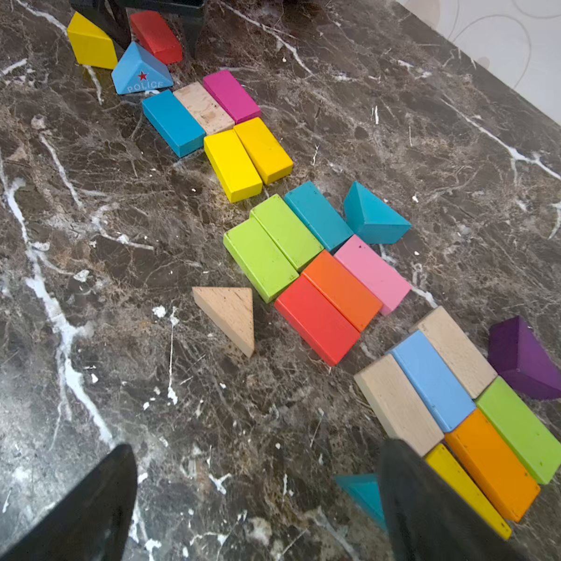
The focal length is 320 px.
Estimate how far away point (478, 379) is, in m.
0.227
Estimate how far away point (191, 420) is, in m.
0.206
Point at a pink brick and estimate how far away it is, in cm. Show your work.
Position in the image: (356, 255)
Edges: (342, 246), (399, 303)
Size in pixels = √((399 − 342)² + (303 − 246)²) = 81 px
Physical size ≈ 6.0 cm
Depth = focal length × physical size ÷ size in pixels = 320 × 6.0 ÷ 81 = 23.7 cm
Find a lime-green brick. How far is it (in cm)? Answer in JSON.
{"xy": [512, 417], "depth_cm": 21.9}
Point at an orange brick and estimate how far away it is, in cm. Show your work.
Position in the image: (493, 466)
Edges: (476, 482), (513, 453)
Size in pixels = √((513 − 476)² + (482 − 453)²) = 47 px
Physical size ≈ 3.2 cm
Depth = focal length × physical size ÷ size in pixels = 320 × 3.2 ÷ 47 = 21.8 cm
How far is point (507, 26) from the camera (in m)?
0.401
